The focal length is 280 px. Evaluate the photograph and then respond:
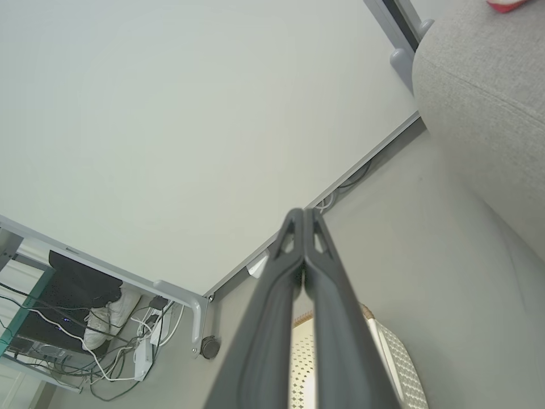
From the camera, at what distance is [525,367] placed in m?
0.328

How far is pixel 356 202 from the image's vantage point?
2.548ft

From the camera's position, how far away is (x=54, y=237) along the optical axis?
31.50 inches

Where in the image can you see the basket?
(393, 352)

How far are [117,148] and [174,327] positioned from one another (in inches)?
34.08

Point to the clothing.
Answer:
[504,4]

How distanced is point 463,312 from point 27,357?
6.887ft

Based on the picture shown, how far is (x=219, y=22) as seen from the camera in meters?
0.531

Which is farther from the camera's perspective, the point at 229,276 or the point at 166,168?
the point at 229,276

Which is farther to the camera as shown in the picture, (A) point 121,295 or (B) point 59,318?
(A) point 121,295

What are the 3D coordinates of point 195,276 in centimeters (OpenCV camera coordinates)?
(-24.9, 23.6, 94.1)

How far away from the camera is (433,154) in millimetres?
650

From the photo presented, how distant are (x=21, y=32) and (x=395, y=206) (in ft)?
2.729

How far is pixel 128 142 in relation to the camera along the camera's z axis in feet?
2.159

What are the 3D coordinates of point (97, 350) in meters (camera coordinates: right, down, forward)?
(-0.963, 0.809, 1.617)

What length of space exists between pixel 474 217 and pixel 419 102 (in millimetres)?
274

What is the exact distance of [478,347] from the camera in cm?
38.3

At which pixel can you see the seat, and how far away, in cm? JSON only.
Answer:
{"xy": [540, 113], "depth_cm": 16.9}

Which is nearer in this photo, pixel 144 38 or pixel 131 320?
pixel 144 38

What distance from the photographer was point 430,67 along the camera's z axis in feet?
1.009
